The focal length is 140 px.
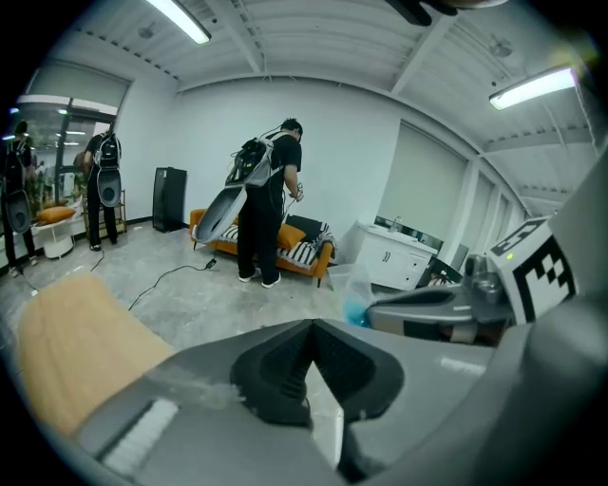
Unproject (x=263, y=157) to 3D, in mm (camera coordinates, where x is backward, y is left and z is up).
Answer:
(-855, 315, 634)

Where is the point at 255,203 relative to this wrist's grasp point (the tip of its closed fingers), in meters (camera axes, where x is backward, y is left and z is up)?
(-0.880, 0.410, 0.393)

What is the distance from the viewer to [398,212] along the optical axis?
1889 mm

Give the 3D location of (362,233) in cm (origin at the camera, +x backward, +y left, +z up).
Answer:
(-156.8, -59.8, 17.8)

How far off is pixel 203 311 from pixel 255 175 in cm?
102.5

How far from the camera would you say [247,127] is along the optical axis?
61.27 inches

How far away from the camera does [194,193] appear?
189.7cm

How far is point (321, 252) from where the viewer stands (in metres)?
1.378

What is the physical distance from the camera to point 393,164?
66.00 inches

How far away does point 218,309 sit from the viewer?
91.2cm

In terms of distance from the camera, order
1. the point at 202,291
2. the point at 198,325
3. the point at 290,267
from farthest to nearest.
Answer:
the point at 290,267 → the point at 202,291 → the point at 198,325

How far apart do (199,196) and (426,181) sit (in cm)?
354.8

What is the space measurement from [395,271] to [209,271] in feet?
6.788

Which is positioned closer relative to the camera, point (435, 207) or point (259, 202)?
point (259, 202)

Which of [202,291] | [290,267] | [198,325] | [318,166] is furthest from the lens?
[318,166]

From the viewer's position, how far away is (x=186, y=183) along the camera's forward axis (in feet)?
6.057

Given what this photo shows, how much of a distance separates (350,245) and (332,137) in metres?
1.463

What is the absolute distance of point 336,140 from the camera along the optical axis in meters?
1.561

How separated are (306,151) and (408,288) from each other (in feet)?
7.250

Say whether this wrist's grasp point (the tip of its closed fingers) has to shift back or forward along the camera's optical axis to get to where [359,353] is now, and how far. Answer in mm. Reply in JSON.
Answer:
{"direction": "back", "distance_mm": 41}

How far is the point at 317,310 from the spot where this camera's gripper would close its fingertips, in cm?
120.0

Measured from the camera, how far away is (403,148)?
1.588 meters

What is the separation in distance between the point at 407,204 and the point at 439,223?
74.3 cm

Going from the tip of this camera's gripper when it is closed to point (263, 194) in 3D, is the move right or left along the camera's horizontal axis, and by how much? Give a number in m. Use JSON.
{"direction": "left", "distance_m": 0.339}

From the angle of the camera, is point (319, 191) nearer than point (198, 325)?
No

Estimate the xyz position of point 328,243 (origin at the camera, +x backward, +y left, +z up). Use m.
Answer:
(-1.348, -0.175, 0.058)

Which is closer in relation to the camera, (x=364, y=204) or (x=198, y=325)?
(x=198, y=325)
